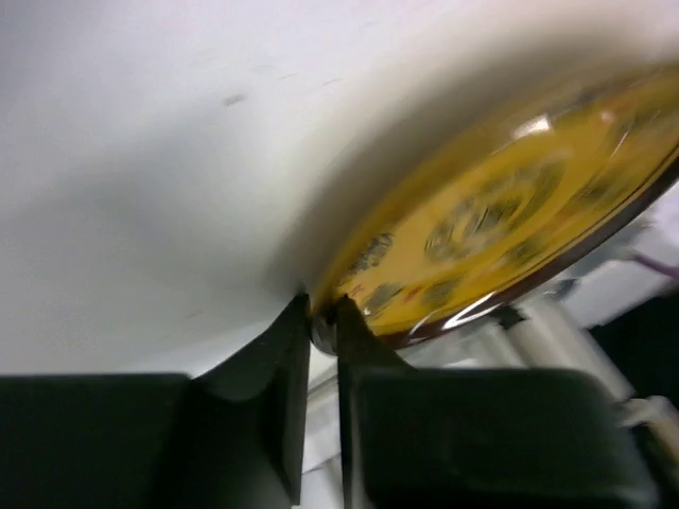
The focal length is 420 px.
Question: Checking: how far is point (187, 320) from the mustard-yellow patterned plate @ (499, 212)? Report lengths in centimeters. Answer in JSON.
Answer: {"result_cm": 11.0}

